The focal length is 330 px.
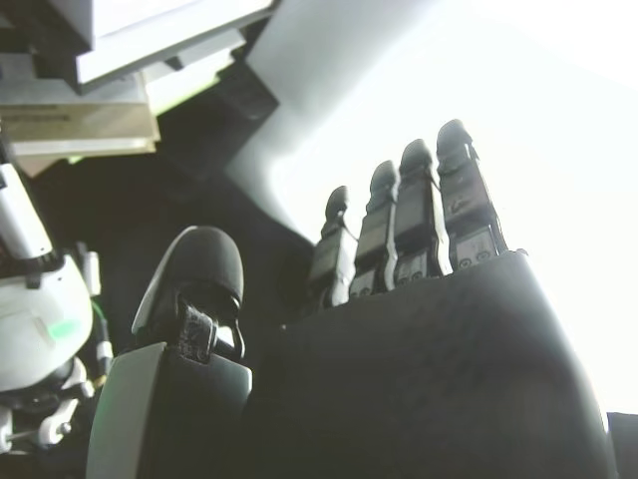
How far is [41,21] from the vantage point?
147 mm

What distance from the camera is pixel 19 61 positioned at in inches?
6.38

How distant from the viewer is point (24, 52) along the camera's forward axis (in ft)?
0.538

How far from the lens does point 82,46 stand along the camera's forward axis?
5.95 inches

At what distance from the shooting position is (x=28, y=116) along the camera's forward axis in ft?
0.528
